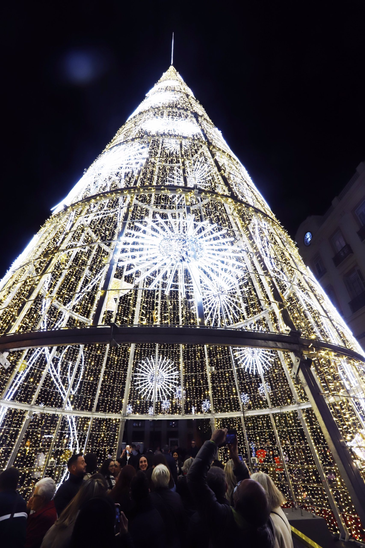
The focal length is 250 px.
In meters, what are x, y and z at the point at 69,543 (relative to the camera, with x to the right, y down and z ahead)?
(-0.63, 1.51, 1.43)

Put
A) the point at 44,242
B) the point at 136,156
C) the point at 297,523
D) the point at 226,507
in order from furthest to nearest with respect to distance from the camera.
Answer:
1. the point at 136,156
2. the point at 44,242
3. the point at 297,523
4. the point at 226,507

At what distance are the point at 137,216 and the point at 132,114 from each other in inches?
199

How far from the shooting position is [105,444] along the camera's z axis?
350 inches

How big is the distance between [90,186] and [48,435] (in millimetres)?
8255

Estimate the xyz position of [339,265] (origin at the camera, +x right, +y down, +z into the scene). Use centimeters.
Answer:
(1060, -57, 1717)

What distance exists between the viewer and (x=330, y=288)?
709 inches

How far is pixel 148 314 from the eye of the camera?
1250 cm

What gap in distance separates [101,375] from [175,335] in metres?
6.65

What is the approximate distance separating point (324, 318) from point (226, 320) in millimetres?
7262

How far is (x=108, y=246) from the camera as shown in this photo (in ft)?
35.6

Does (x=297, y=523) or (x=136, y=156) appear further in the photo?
(x=136, y=156)

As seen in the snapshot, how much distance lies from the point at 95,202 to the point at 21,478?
790 centimetres

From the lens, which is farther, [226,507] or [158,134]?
[158,134]

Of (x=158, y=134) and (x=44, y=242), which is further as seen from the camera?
(x=158, y=134)

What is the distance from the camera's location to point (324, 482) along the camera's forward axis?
5348 mm

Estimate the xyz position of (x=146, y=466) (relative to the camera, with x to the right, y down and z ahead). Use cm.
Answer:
(-69, 371, 492)

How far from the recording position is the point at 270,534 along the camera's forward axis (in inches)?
66.7

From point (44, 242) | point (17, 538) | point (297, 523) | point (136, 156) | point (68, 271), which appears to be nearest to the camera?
point (17, 538)

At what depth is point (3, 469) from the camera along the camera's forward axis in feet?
22.7

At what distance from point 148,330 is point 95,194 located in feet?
13.8

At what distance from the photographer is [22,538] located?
222cm

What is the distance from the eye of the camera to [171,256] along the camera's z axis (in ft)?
27.5
